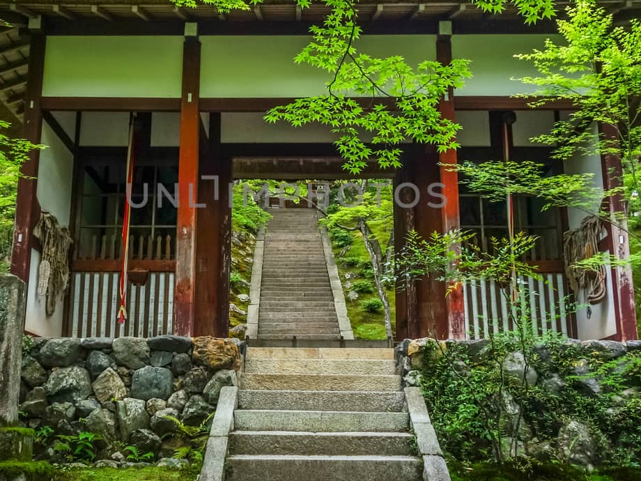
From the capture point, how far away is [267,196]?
2472 cm

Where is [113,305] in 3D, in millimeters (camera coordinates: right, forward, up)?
(-2897, 9895, -905)

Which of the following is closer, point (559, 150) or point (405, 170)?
point (559, 150)

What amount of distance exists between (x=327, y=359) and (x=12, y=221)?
7.65m

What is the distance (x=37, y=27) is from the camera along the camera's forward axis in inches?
332

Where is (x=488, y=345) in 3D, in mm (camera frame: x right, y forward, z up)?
(1601, 6992, -993)

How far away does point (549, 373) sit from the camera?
23.0 ft

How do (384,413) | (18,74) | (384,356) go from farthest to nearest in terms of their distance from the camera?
(18,74) > (384,356) > (384,413)

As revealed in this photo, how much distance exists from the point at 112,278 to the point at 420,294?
4.33 m

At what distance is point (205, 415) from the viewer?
22.3 feet

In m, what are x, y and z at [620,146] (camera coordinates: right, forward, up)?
(3.54, 8.56, 1.12)

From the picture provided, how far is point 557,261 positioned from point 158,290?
556 cm

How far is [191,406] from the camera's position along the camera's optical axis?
6.82 meters

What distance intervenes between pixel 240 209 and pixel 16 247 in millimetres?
10161

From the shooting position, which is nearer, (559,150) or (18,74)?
(559,150)

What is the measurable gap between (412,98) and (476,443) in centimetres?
326

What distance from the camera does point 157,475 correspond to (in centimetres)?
597

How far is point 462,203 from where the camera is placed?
34.6 ft

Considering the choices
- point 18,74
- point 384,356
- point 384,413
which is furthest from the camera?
point 18,74

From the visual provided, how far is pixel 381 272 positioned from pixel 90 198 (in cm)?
792

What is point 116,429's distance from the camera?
6652 millimetres

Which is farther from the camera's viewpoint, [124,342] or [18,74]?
[18,74]

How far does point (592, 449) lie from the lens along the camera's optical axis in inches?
258
